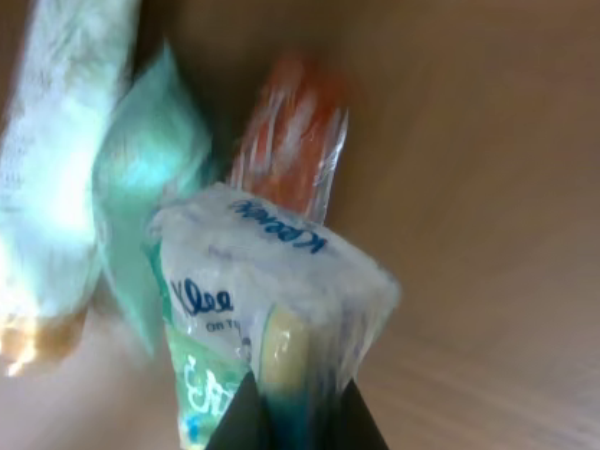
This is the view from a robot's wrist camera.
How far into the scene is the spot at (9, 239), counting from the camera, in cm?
Maybe 22.9 cm.
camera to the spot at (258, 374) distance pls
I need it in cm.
Roughly 7.8 cm from the viewpoint.
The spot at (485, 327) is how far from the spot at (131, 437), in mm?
Straight line: 228 mm.
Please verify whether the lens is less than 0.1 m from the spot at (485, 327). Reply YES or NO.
NO
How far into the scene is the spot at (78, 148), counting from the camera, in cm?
22.9 cm.
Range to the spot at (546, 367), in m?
That's 0.176 m.
